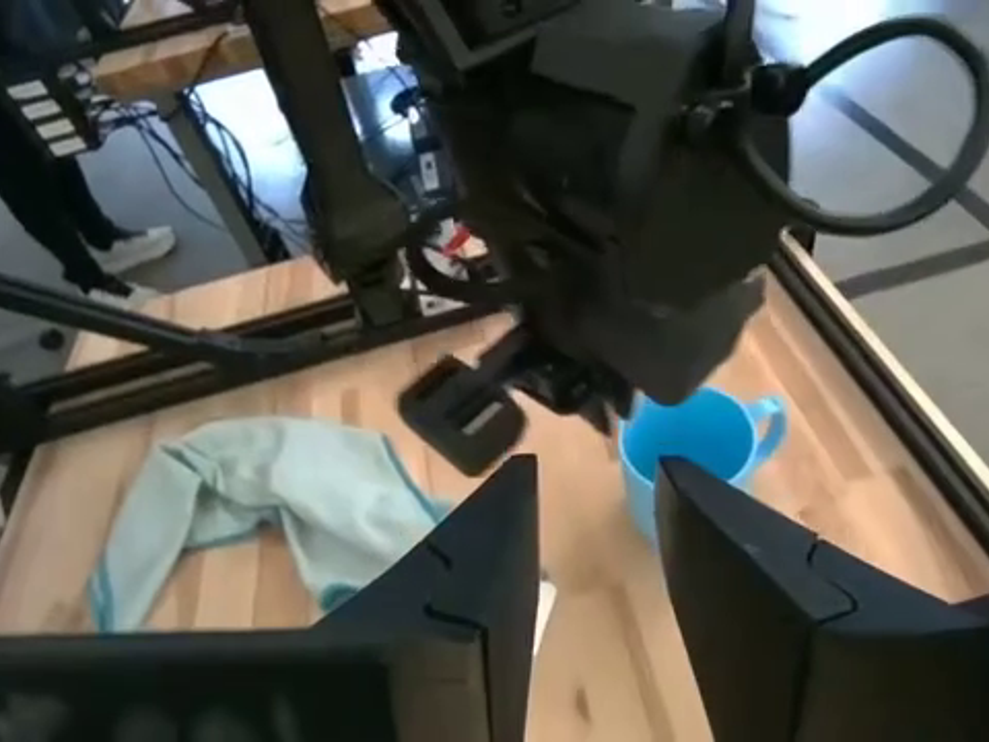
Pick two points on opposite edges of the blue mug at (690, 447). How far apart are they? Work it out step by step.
Real span: about 11.8 cm
Edge pixels: (625, 485), (777, 398)
Apparent span = sqrt((777 - 625)^2 + (485 - 398)^2) = 175 px
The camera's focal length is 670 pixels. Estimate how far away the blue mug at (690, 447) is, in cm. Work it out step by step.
Depth = focal length * real span / apparent span = 670 * 11.8 / 175 = 45.2 cm
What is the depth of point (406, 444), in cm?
56.6
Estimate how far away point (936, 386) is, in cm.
161.2
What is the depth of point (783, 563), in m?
0.071
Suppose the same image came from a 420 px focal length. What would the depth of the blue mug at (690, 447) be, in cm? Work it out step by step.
Depth = focal length * real span / apparent span = 420 * 11.8 / 175 = 28.3 cm
